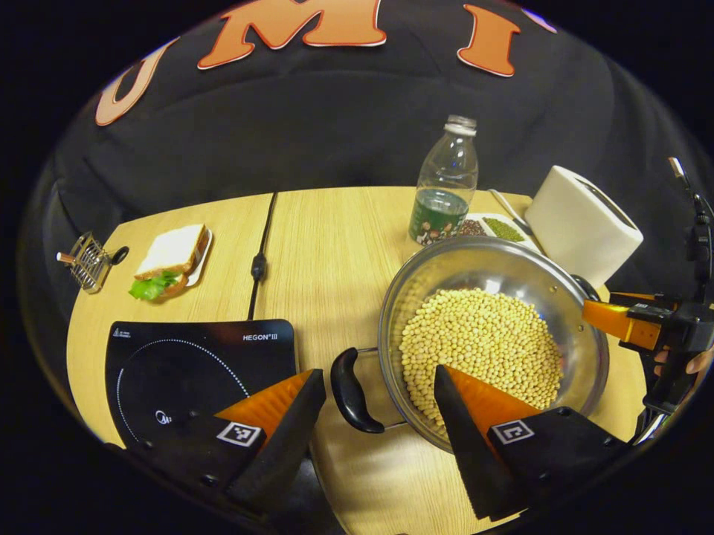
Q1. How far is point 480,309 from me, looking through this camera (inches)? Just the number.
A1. 9.8

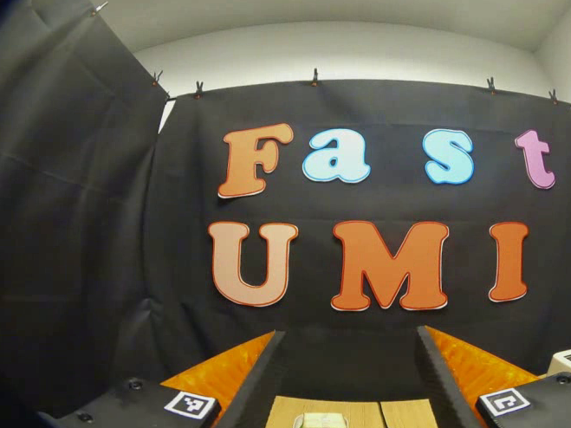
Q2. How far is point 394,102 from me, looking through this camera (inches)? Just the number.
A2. 34.6

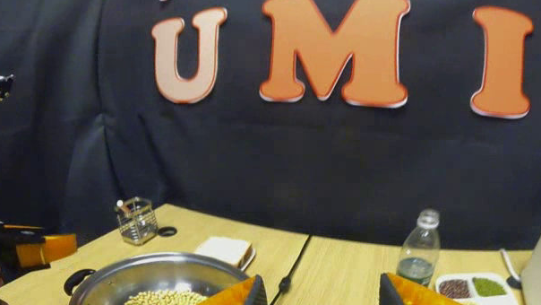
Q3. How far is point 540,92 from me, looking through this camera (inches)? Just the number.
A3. 17.4

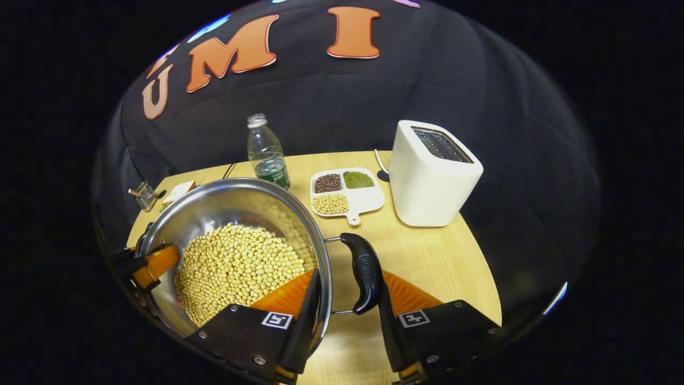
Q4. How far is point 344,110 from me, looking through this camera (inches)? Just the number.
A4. 19.5

